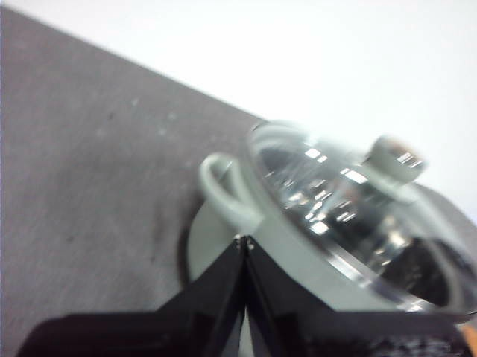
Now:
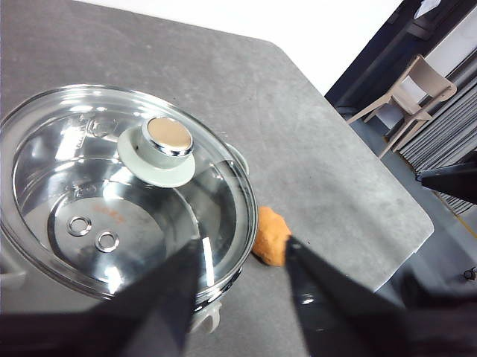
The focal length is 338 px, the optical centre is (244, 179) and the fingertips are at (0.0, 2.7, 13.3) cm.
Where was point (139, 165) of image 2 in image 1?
[370, 171]
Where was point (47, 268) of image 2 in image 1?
[292, 216]
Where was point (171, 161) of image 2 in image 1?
[402, 171]
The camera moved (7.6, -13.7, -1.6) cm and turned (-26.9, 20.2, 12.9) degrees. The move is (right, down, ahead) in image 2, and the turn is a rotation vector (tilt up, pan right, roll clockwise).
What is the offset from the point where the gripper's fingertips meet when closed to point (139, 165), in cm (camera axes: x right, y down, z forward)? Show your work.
In image 1: (370, 171)
Lens distortion: small
With the camera's turn undone = (370, 171) rotated by (26.9, -20.2, -12.9) degrees = (228, -14)
Shift in y = -14 − 165 = -179 px
Pixels from centre = -14 − 179 = -193 px
Depth = (focal length × move down − pixels from centre × move ahead) ÷ shift = (338 × (-13.7) − (-193) × (-1.6)) ÷ (-179) = (-4630.6 − 308.8) ÷ (-179) = -4939.4 ÷ (-179) = 27.6 cm
Right of the camera = (x − centre x) × depth ÷ focal length = (139 − 244) × 27.6 ÷ 338 = -8.6 cm
Down from the camera = (y − centre y) × depth ÷ focal length = (165 − 179) × 27.6 ÷ 338 = -1.1 cm
Offset = (right, down, depth) − fingertips = (-8.6, -1.1, 27.6) − (0.0, 2.7, 13.3) = (-8.6, -3.8, 14.3) cm
Between the fingers? no
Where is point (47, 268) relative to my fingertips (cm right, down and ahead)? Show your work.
In image 1: (292, 216)
Lens distortion: small
With the camera's turn undone = (292, 216) rotated by (26.9, -20.2, -12.9) degrees = (158, 52)
Shift in y = 52 − 268 = -216 px
Pixels from centre = 52 − 179 = -127 px
Depth = (focal length × move down − pixels from centre × move ahead) ÷ shift = (338 × (-13.7) − (-127) × (-1.6)) ÷ (-216) = (-4630.6 − 203.2) ÷ (-216) = -4833.8 ÷ (-216) = 22.4 cm
Right of the camera ≈ -12.9 cm
Down from the camera ≈ 5.9 cm
Offset = (right, down, depth) − fingertips = (-12.9, 5.9, 22.4) − (0.0, 2.7, 13.3) = (-12.9, 3.2, 9.1) cm
Between the fingers? no
